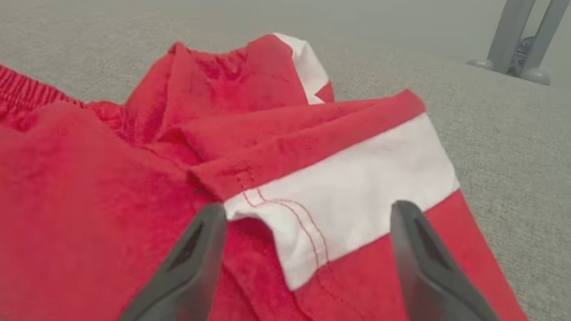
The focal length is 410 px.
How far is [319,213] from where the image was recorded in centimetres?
13.2

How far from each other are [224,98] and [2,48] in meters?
0.209

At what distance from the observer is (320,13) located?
0.628 m

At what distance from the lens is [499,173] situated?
0.667 ft

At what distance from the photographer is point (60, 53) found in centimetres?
29.1

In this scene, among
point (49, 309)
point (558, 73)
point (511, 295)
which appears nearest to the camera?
point (49, 309)

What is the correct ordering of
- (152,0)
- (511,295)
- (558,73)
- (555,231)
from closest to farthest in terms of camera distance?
(511,295) → (555,231) → (152,0) → (558,73)

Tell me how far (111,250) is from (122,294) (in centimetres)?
1.4

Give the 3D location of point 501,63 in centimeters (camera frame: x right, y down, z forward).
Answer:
(30.7, -13.8, 56.3)

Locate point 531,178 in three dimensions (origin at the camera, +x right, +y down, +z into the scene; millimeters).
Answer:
(125, 9, 201)

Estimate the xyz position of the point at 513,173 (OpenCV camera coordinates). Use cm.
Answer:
(11.6, 0.7, 20.4)

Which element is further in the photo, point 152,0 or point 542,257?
point 152,0

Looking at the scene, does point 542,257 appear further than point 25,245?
Yes

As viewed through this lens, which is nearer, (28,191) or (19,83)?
(28,191)

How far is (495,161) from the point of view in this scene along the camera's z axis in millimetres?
210

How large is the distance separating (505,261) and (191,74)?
0.522 feet

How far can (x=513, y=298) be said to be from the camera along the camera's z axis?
0.147 metres

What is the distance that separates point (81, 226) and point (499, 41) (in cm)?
58.0

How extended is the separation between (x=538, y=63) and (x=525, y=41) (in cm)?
3.5

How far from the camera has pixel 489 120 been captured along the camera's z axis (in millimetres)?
241

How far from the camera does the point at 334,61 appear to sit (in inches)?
11.52

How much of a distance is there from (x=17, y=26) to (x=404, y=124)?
0.326 meters

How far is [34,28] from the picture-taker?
1.062ft
